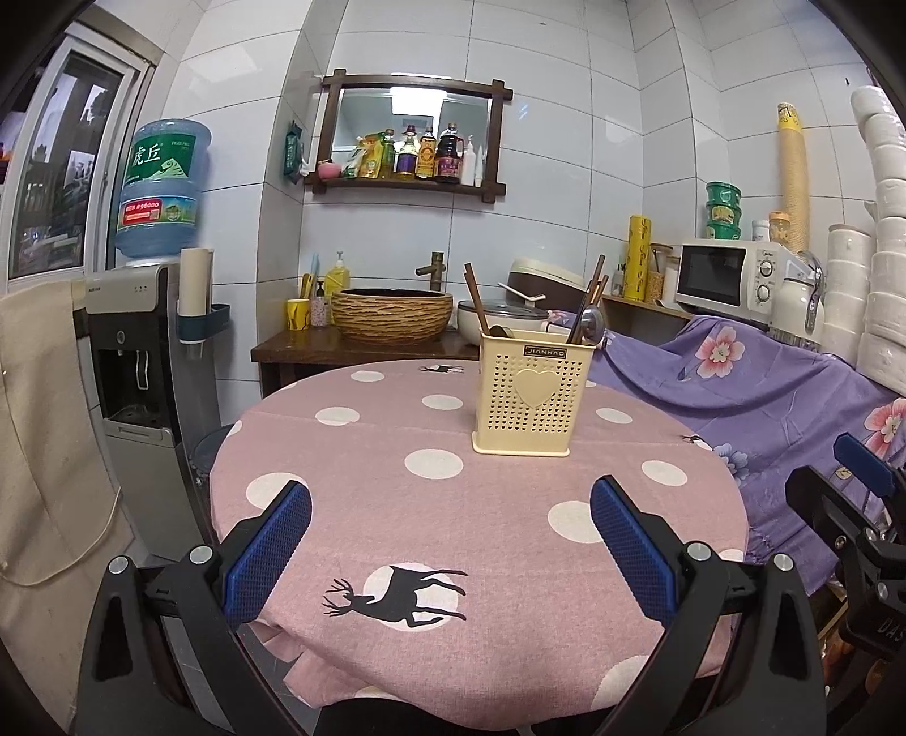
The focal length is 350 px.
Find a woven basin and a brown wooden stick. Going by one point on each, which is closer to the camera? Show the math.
Woven basin: at (369, 315), depth ~ 91.4 cm
Brown wooden stick: at (473, 292), depth ~ 41.6 cm
Depths: 41.6 < 91.4
Answer: brown wooden stick
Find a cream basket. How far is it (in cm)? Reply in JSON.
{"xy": [533, 376], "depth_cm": 41.2}
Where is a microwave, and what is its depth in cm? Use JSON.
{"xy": [734, 279], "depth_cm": 77.3}
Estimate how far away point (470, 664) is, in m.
0.170
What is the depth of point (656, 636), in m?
0.175
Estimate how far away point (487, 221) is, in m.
1.271
